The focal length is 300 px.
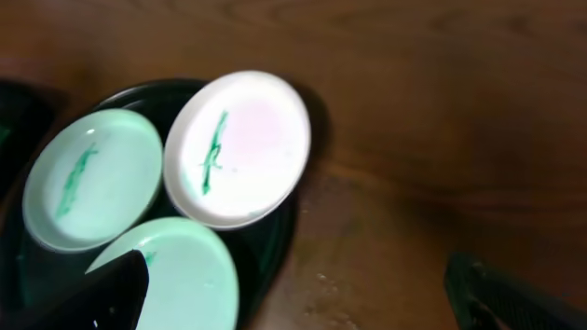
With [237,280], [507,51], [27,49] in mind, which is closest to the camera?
[237,280]

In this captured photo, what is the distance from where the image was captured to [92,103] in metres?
0.447

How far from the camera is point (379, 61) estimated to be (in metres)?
0.399

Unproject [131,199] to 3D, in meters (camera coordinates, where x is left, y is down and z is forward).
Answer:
(0.197, 0.043, 0.365)

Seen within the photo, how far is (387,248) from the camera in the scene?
0.309 metres

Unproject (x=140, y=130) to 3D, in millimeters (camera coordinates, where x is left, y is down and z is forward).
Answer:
(205, -46, 401)

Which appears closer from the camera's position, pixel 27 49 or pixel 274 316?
pixel 274 316

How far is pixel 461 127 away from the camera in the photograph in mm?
348

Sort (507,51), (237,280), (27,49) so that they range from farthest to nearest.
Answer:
(27,49)
(507,51)
(237,280)

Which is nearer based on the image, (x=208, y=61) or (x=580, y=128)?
(x=580, y=128)

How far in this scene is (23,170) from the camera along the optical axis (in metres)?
0.416

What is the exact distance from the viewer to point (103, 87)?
456 millimetres

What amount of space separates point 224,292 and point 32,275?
24.7 centimetres

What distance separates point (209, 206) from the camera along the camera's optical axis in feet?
1.129

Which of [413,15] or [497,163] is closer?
[497,163]

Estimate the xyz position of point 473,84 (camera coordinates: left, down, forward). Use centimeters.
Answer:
(-21.9, -9.8, 36.6)

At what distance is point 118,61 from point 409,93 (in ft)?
1.439

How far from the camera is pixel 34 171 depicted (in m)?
0.383

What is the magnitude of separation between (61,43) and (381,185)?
575 millimetres

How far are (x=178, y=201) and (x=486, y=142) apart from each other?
13.86 inches

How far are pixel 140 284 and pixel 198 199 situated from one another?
26.7 cm

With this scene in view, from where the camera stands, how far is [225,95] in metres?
0.371

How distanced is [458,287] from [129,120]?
425mm
